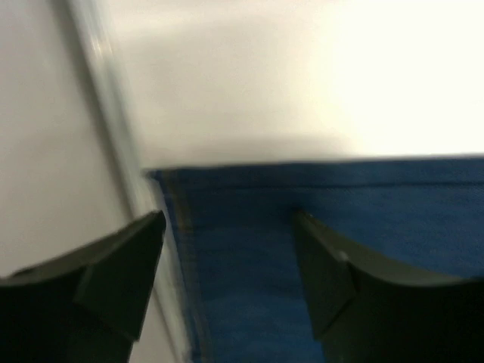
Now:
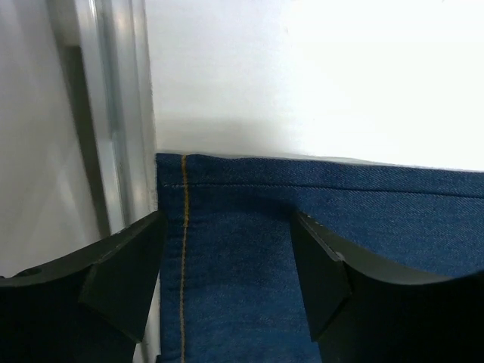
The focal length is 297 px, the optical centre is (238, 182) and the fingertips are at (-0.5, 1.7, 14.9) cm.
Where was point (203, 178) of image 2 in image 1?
[199, 186]
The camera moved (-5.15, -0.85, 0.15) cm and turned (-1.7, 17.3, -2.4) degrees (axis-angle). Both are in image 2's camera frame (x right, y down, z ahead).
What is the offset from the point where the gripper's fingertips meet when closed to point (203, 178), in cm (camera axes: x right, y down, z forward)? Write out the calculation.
In image 1: (199, 186)
Lens distortion: small
With the camera's turn undone = (199, 186) rotated by (1.7, -17.3, 2.4) degrees = (101, 173)
Disparity in x = 101 − 203 = -102 px
Pixels from centre = 101 − 238 = -137 px
Depth = (focal length × move right − pixels from centre × move ahead) / disparity = (297 × (-5.15) − (-137) × 0.15) / (-102) = (-1529.55 − (-20.55)) / (-102) = -1509 / (-102) = 14.8 cm
Right of the camera = (x − centre x) × depth / focal length = (203 − 238) × 14.8 / 297 = -1.7 cm
Down from the camera = (y − centre y) × depth / focal length = (178 − 182) × 14.8 / 297 = -0.2 cm
From the fingertips = (right, down, depth) − fingertips = (-1.7, -0.2, 14.8) − (-0.5, 1.7, 14.9) = (-1.2, -1.9, -0.1) cm
Between the fingers? maybe
